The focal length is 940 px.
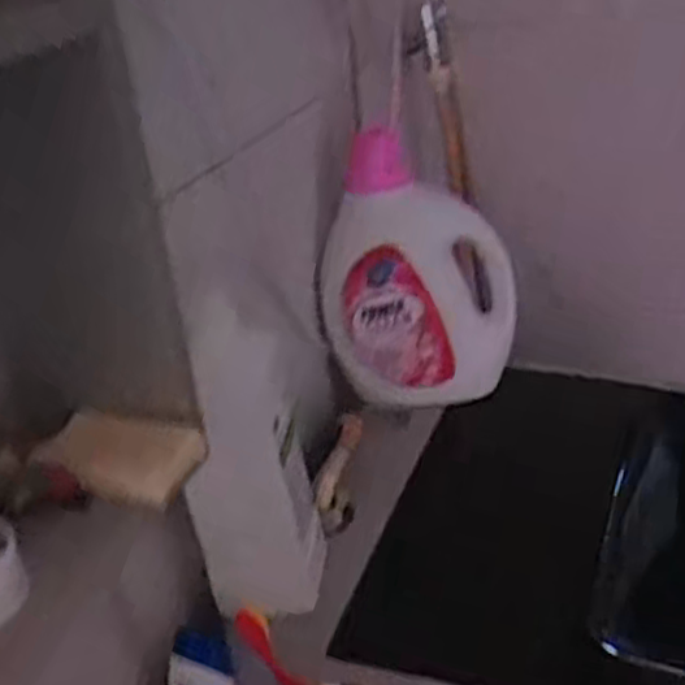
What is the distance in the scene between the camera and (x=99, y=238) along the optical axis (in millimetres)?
456

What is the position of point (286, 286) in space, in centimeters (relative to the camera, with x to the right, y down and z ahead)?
(-5.3, -5.3, 90.0)

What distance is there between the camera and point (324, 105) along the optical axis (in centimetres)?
89.6

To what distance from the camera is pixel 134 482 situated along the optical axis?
0.43 meters

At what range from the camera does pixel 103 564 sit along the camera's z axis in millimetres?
617

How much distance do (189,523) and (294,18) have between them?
0.49 m

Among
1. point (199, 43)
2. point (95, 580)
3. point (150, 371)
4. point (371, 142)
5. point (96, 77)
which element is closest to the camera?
point (96, 77)

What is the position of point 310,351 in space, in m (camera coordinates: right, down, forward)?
(-0.032, 0.009, 0.940)

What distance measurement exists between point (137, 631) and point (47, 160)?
1.119 ft

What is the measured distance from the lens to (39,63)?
404mm

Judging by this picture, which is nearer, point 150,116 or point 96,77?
point 96,77

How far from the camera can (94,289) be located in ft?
1.56

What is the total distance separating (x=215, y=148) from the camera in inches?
29.81

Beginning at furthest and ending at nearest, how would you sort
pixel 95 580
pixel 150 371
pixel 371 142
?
pixel 371 142, pixel 95 580, pixel 150 371

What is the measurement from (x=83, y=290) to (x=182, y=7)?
0.26 metres

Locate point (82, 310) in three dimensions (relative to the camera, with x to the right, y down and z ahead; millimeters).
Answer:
(-134, -17, 487)

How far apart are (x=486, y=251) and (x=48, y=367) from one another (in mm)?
532

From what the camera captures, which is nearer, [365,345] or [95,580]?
[95,580]

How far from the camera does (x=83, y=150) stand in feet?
1.40

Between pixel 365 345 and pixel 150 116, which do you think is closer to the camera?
pixel 150 116

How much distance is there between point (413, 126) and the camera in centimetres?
122.7

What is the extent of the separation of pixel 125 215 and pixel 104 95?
60mm
